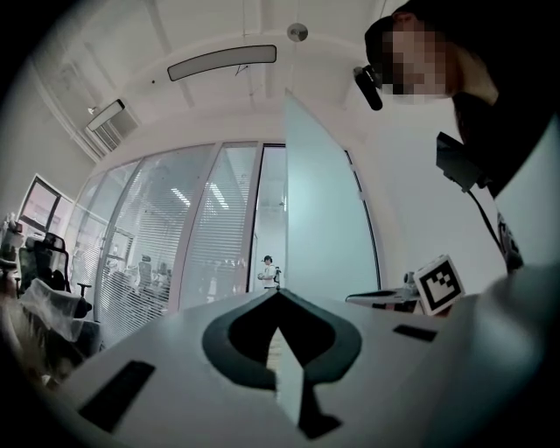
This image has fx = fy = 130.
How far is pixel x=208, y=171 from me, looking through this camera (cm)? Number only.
106.2
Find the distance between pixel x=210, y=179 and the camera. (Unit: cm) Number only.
102.6
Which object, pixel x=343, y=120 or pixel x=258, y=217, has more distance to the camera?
pixel x=343, y=120
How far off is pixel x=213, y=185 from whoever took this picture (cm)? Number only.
100.5
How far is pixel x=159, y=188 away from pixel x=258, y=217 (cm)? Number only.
103.9
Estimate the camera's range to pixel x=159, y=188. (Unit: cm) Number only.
98.7
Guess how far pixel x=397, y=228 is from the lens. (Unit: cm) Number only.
88.5
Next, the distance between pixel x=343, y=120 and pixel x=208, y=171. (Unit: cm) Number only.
195.8
